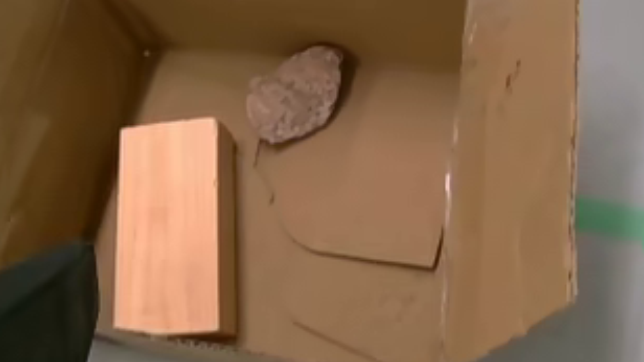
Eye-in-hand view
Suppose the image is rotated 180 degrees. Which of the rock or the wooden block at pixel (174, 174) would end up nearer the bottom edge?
The rock
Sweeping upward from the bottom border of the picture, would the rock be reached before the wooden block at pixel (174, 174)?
No
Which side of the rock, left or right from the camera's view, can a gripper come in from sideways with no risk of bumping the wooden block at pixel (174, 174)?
Right
